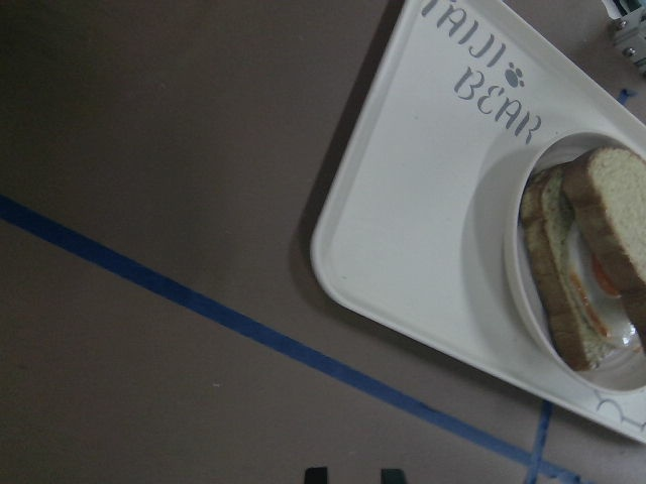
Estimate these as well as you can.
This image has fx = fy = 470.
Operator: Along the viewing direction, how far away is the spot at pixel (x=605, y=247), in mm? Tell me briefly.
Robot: Close to 322 millimeters.
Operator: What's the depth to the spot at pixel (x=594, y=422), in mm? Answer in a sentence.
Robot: The depth is 351 millimeters.
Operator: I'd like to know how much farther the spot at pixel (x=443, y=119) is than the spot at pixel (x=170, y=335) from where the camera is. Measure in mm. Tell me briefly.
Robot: Estimated 85 millimeters.
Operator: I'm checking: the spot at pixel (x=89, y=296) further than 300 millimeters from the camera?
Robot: No
